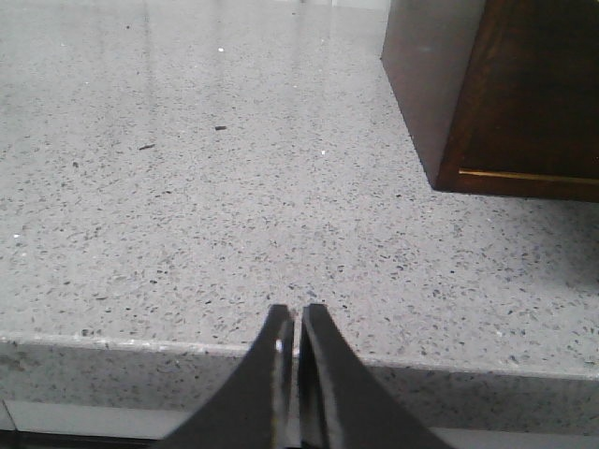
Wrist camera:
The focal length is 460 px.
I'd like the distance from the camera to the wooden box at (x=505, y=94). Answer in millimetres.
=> In this image, the depth of the wooden box at (x=505, y=94) is roughly 233 millimetres.
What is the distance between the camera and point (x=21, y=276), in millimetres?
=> The image puts point (x=21, y=276) at a depth of 191 millimetres.
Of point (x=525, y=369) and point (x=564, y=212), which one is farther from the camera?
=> Of the pair point (x=564, y=212) and point (x=525, y=369), the one farther out is point (x=564, y=212).
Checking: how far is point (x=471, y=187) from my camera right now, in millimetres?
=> Measured from the camera, point (x=471, y=187) is 263 millimetres away.
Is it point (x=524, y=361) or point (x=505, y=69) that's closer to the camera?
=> Between point (x=524, y=361) and point (x=505, y=69), the one that comes first in depth is point (x=524, y=361).
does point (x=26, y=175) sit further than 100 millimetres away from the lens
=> Yes
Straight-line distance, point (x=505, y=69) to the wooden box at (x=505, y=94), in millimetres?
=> Measured in 3D, the distance from point (x=505, y=69) to the wooden box at (x=505, y=94) is 13 millimetres.
